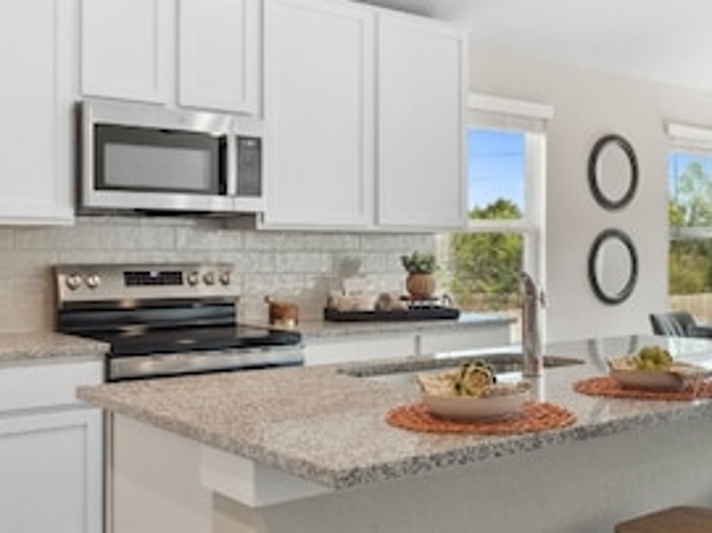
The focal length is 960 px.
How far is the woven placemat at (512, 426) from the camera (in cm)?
182.5
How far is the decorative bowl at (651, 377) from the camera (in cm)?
217.2
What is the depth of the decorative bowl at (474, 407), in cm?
181.1
